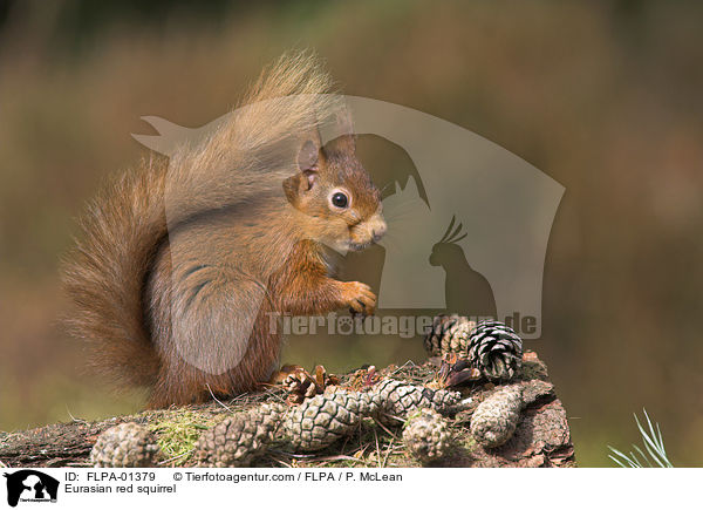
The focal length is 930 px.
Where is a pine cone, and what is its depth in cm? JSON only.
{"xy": [409, 399], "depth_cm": 50.7}
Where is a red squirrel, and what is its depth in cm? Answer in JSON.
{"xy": [225, 244], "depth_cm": 57.3}
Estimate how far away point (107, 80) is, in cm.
67.2
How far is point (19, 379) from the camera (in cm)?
67.2
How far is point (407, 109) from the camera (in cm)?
66.1
